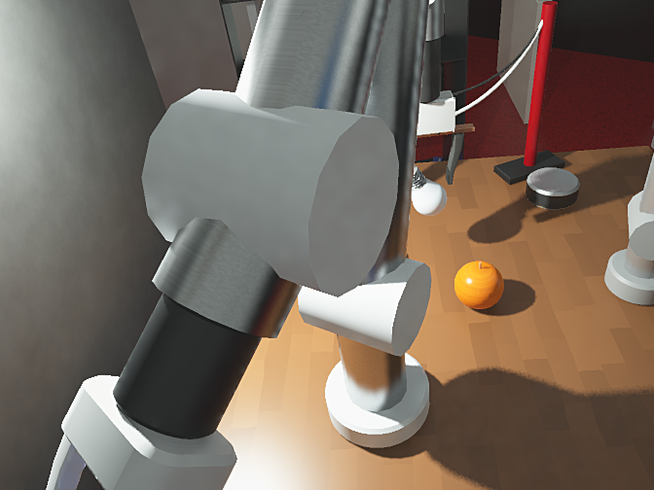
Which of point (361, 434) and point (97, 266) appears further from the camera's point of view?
point (97, 266)

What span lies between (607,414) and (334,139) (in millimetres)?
523

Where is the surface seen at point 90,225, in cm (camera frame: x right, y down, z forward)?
(-30.6, -2.6, 73.1)

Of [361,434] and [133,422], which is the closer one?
[133,422]

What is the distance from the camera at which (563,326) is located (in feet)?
2.250

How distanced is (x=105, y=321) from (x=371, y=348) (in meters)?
0.408

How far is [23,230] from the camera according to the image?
60.3 centimetres

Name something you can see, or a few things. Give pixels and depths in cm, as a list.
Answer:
- bulb (427, 194): 74.0 cm
- can (552, 189): 86.1 cm

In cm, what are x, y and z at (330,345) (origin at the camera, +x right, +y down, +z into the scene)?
(0.5, 13.2, 71.5)

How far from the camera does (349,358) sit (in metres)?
0.546

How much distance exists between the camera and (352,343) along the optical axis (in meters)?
0.524

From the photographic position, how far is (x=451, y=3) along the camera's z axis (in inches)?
84.06

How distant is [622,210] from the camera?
85.1cm

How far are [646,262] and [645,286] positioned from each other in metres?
0.031

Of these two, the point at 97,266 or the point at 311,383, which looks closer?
the point at 311,383

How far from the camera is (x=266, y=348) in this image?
0.726 m

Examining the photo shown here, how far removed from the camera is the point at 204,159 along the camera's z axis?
10.07 inches

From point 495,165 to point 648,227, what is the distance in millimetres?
375
